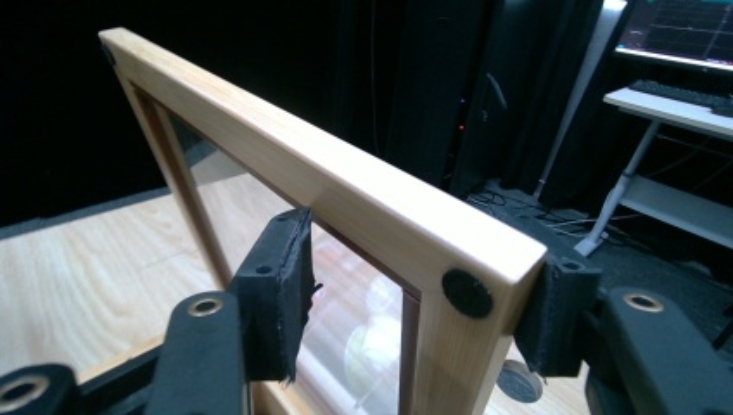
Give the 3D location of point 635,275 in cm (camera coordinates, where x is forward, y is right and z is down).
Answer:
(162.3, 117.2, 29.8)

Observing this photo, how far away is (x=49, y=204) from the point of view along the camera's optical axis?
102.8 centimetres

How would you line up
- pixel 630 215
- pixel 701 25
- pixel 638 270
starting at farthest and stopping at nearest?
1. pixel 630 215
2. pixel 638 270
3. pixel 701 25

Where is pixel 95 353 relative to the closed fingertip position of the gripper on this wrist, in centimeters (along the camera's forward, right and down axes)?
(24.5, -26.8, 13.4)

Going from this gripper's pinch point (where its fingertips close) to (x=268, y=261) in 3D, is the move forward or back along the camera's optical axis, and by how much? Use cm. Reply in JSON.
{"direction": "back", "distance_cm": 3.9}

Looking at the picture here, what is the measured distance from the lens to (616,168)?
1.763 metres

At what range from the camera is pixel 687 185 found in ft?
5.260

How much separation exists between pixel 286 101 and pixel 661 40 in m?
1.435

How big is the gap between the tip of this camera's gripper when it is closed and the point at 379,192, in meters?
0.031

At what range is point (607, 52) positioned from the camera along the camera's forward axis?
1.600m

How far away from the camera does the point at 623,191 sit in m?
1.608

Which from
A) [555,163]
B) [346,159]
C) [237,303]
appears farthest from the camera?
[555,163]

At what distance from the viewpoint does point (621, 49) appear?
4.847 ft

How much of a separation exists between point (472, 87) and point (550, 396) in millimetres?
1368

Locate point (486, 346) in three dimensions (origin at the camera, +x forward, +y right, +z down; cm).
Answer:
(7.8, 2.5, 2.9)

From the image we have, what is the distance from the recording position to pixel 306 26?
1.326 m

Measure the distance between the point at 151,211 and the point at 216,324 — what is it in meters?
0.580

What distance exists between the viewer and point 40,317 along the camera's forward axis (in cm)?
38.4

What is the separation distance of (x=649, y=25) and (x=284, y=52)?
1375mm

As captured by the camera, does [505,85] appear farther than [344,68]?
Yes

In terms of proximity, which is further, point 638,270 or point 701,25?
point 638,270

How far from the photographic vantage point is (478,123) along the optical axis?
5.303 feet

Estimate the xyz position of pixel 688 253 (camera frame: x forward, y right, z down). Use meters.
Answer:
(1.724, 1.493, 0.213)

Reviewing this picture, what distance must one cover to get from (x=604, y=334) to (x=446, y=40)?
1.515 meters

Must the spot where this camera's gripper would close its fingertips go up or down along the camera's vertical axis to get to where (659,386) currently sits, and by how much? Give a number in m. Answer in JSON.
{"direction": "down", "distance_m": 0.017}

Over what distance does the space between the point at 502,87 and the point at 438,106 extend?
0.327 m
